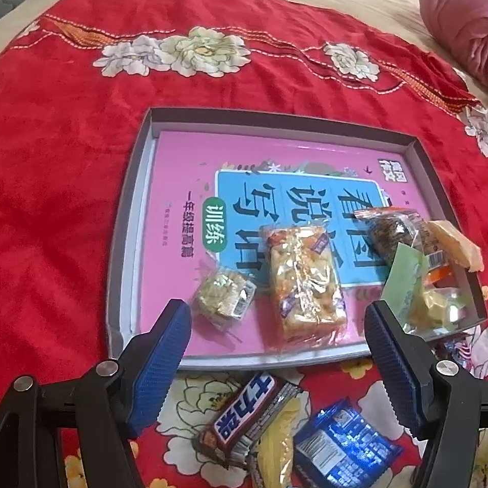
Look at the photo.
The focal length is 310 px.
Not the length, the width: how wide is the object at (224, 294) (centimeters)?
3.4 cm
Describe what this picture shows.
A two-jawed gripper reaches over a shallow box with a pink and blue printed sheet or book and several wrapped snacks in it, on a red floral cloth with more packets lying nearby.
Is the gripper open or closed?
The gripper is open.
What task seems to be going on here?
Sorting packaged snacks into or out of a box.
